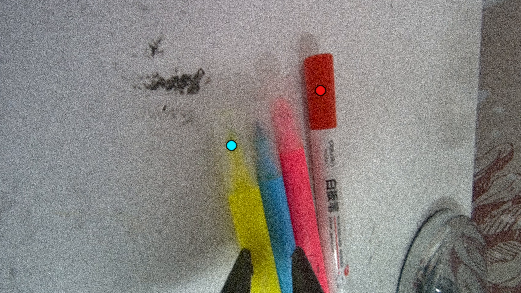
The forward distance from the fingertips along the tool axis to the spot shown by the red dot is 5.0 centimeters.
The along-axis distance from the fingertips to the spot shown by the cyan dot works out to 2.7 centimeters.
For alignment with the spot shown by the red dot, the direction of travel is right.
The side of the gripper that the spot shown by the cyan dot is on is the left.
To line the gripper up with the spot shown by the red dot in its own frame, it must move 6.0 centimeters up.
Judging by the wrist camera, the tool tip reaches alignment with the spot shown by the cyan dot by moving up.
